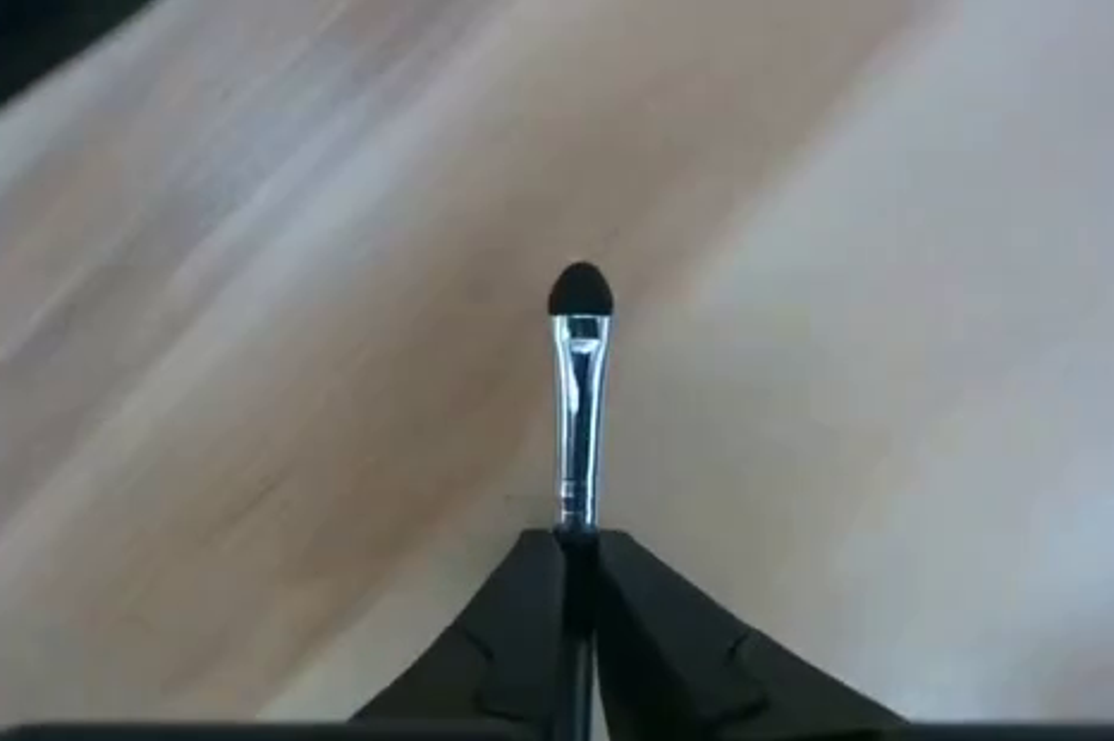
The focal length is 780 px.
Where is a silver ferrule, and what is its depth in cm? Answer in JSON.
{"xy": [582, 331], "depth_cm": 10.0}
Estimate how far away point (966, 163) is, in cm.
11.0
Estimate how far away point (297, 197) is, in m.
0.101
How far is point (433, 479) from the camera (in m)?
0.108
